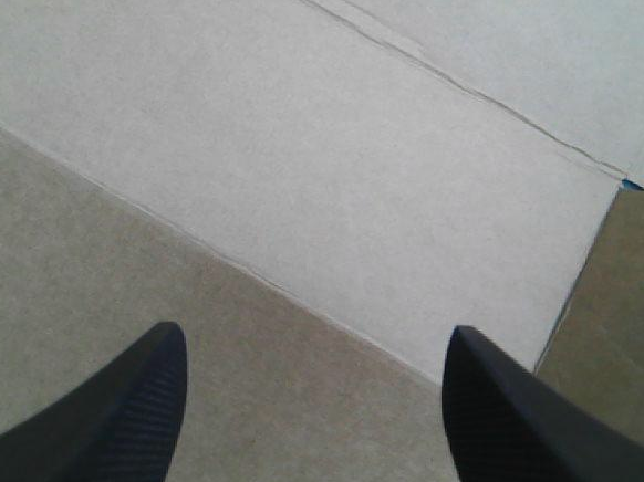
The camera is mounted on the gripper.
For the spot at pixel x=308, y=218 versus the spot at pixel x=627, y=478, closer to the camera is the spot at pixel x=627, y=478.
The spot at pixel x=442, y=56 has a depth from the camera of 0.21 m.
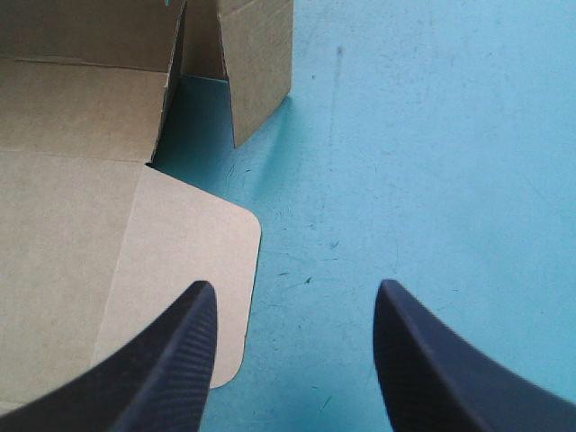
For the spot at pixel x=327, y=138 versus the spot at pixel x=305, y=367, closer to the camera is the spot at pixel x=305, y=367.
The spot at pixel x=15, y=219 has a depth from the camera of 0.34 m.
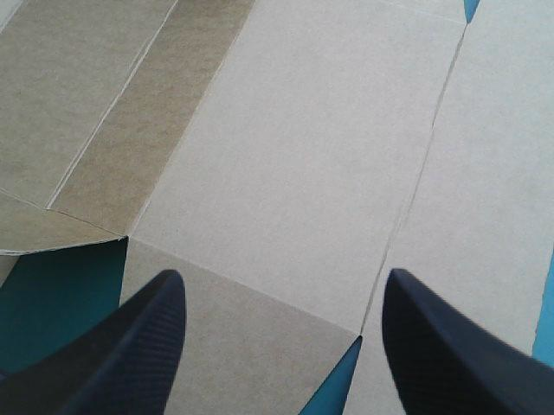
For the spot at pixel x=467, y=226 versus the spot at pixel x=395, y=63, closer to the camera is the spot at pixel x=467, y=226.
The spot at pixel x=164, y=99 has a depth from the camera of 0.39 m.
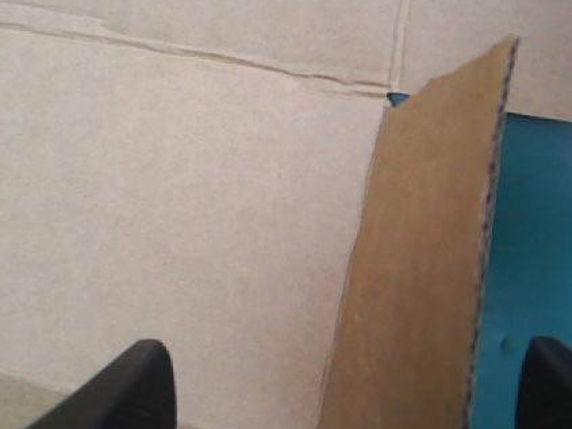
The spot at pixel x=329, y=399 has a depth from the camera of 0.19 m.
